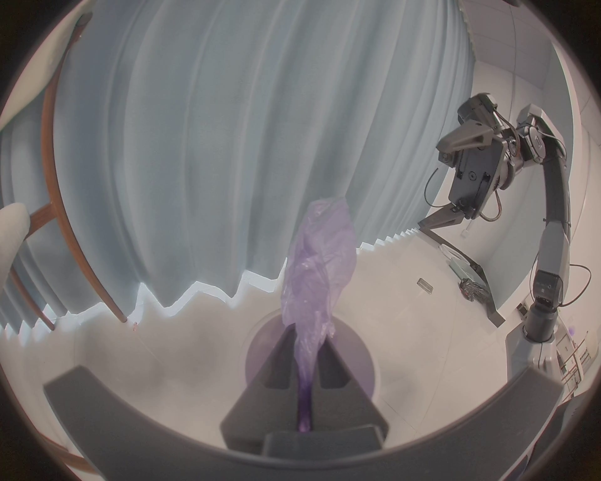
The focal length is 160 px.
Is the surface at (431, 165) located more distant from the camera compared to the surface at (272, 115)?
yes
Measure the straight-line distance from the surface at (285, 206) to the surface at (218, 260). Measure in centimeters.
That's roughly 24.7cm.
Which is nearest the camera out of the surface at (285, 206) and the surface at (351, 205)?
It's the surface at (285, 206).
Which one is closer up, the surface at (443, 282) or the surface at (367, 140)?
It looks like the surface at (367, 140) is nearer.
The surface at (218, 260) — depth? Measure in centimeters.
Depth: 43.2cm.
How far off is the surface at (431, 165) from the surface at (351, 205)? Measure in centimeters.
roughly 103.3cm
